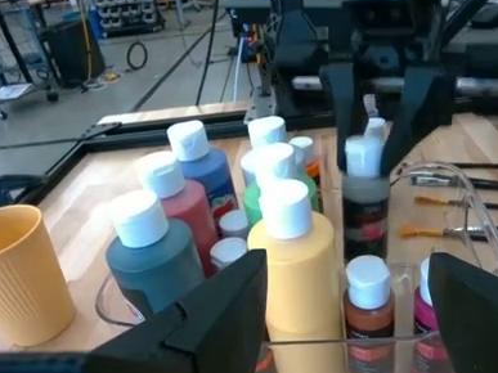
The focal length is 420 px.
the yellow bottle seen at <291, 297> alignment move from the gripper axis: left 2 cm / down 8 cm
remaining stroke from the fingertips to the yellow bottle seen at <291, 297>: 10 cm
